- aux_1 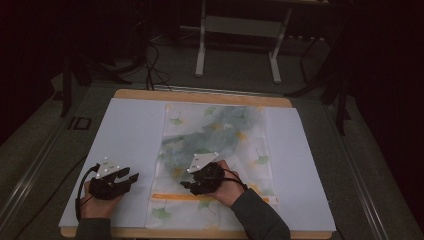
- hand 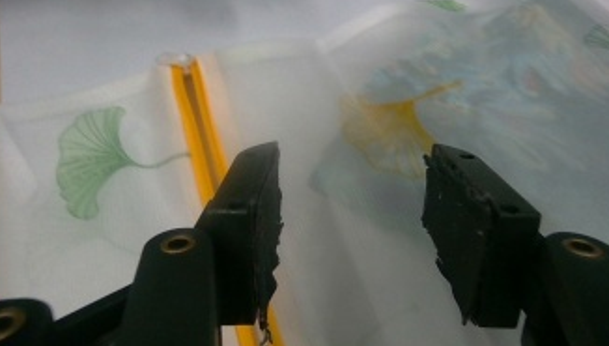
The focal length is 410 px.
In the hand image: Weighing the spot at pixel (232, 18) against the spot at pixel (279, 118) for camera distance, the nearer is the spot at pixel (279, 118).
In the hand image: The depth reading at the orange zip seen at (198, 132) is 0.182 m.
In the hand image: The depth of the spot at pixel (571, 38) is 0.201 m.
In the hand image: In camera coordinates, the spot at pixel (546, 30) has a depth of 0.203 m.
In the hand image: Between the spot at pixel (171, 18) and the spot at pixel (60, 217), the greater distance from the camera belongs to the spot at pixel (171, 18).
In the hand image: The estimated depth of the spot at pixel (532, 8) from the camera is 0.210 m.
